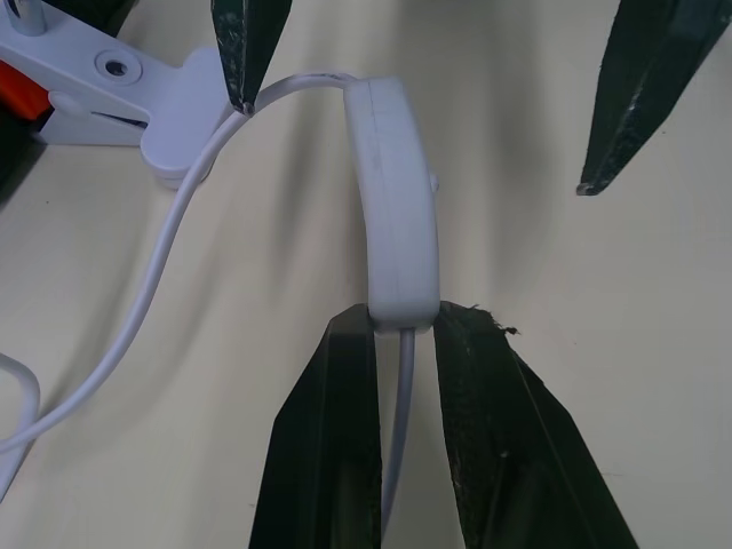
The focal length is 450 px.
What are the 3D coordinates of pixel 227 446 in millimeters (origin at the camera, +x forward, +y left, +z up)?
(150, 46, -57)

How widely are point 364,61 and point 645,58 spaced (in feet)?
0.514

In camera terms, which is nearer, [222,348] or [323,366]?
[323,366]

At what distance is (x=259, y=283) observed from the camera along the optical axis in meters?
0.175

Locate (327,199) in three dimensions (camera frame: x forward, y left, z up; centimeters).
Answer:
(18.7, 1.6, 3.2)

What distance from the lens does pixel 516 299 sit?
0.158 m

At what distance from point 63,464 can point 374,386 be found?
0.477ft

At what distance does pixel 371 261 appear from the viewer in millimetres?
84

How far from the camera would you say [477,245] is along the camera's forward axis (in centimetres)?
16.9

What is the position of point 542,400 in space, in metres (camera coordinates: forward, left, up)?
(0.067, -0.026, -0.019)

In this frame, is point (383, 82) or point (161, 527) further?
point (161, 527)

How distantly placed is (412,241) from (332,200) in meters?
0.109

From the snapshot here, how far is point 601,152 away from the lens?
89mm

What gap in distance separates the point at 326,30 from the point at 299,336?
161mm

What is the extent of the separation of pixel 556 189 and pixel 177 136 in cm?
15.8

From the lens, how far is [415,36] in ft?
0.713

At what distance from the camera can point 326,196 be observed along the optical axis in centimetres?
18.8

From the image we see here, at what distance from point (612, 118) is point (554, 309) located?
3.17 inches

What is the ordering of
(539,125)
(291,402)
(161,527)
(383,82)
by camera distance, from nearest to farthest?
(291,402) → (383,82) → (161,527) → (539,125)

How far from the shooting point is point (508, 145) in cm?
18.5

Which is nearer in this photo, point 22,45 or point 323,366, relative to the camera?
point 323,366

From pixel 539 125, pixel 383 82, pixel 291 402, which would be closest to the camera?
pixel 291 402

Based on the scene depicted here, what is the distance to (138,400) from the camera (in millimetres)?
161
